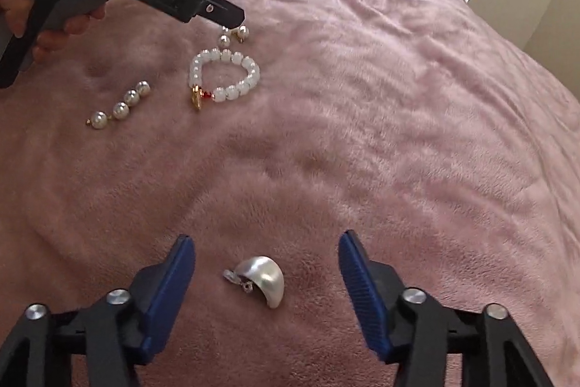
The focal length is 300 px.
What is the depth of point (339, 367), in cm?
10.1
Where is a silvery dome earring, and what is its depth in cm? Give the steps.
Location: (262, 277)
Edges: (248, 293), (271, 258)
Size in the image = √((271 - 248)² + (293 - 258)²) = 42 px
Physical size ≈ 1.9 cm
Depth = focal length · physical size / size in the image = 300 · 1.9 / 42 = 13.6 cm
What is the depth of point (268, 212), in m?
0.154
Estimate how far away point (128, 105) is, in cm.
19.2
